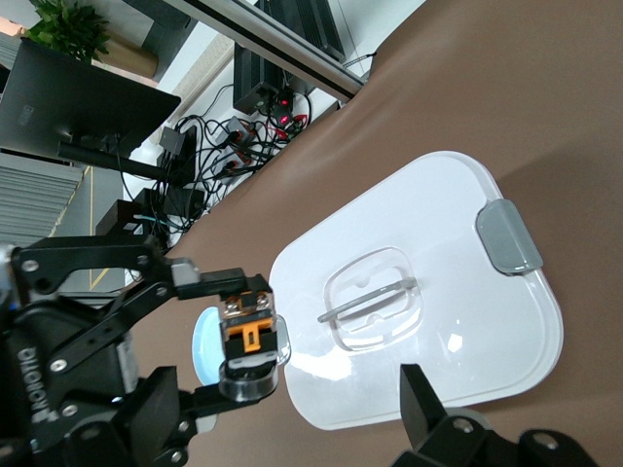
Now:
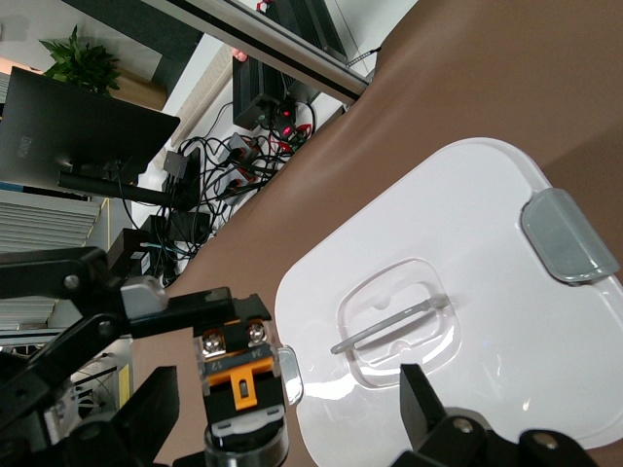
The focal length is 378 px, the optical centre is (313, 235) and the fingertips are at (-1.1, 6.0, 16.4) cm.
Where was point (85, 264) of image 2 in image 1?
[150, 247]
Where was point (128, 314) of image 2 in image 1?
[176, 283]
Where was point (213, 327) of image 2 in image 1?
[233, 295]
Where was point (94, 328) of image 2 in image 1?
[154, 291]
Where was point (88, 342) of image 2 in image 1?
[151, 300]
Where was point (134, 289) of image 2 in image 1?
[180, 266]
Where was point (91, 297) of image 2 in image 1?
[152, 270]
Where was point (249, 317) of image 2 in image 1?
[258, 290]
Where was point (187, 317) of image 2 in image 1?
[215, 288]
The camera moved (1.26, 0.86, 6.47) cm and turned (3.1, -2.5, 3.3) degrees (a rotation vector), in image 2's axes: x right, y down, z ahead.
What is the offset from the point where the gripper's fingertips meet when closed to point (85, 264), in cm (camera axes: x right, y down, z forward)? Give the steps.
Same point in image 1: (150, 247)
Lens distortion: small
Corrected for the turn = (150, 247) rotated by (-3.1, 2.5, -3.3) degrees = (170, 276)
Disparity in x = 170 - 85 = 85 px
Pixels from centre = 170 - 313 = -143 px
Depth = (focal length * move right - pixels from centre * move ahead) / disparity = (378 * 1.26 - (-143) * 6.47) / 85 = (476.28 - (-925.21)) / 85 = 1401.49 / 85 = 16.5 cm
Right of the camera: about -10.1 cm
Down from the camera: about 1.3 cm
Offset = (right, down, depth) - fingertips = (-10.1, 1.3, 16.5) - (-1.1, 6.0, 16.4) = (-9.0, -4.7, 0.1) cm
Would the fingertips close on that exact spot? no
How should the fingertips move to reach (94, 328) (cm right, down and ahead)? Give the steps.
Same point in image 1: (154, 291)
Lens distortion: small
Corrected for the turn = (154, 291) rotated by (-3.1, 2.5, -3.3) degrees = (176, 320)
Disparity in x = 176 - 94 = 82 px
Pixels from centre = 176 - 313 = -137 px
Depth = (focal length * move right - pixels from centre * move ahead) / disparity = (378 * 1.26 - (-137) * 6.47) / 82 = (476.28 - (-886.39)) / 82 = 1362.67 / 82 = 16.6 cm
Right of the camera = (x - centre x) * depth / focal length = (94 - 313) * 16.6 / 378 = -9.6 cm
Down from the camera = (y - centre y) * depth / focal length = (328 - 235) * 16.6 / 378 = 4.1 cm
Offset = (right, down, depth) - fingertips = (-9.6, 4.1, 16.6) - (-1.1, 6.0, 16.4) = (-8.5, -1.9, 0.2) cm
Would the fingertips close on that exact spot? no
